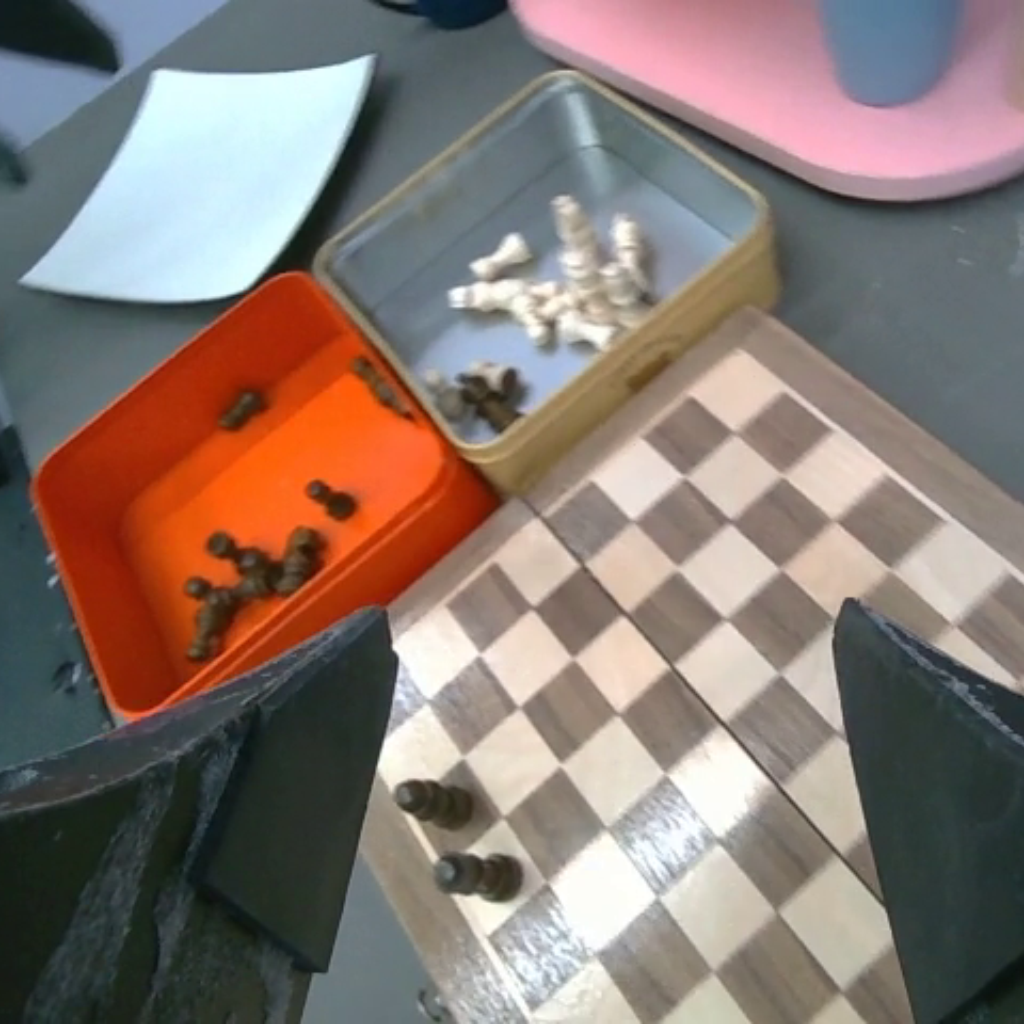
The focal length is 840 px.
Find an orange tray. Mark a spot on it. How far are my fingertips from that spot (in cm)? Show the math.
Where the fingertips would meet: at (614, 632), depth ~ 14.9 cm
Orange tray: at (150, 478), depth ~ 48.4 cm
Forward = object depth - fingertip depth = 48.4 - 14.9 = 33.5 cm
Right of the fingertips ~ -27.9 cm
Down from the fingertips ~ -4.4 cm
Distance = sqrt(forward**2 + right**2 + down**2) = sqrt(33.5**2 + (-27.9)**2 + (-4.4)**2) = 43.8 cm
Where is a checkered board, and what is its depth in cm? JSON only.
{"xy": [619, 677], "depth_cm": 33.6}
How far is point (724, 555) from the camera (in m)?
0.347
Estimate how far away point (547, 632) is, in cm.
35.3
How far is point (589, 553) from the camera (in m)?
0.364
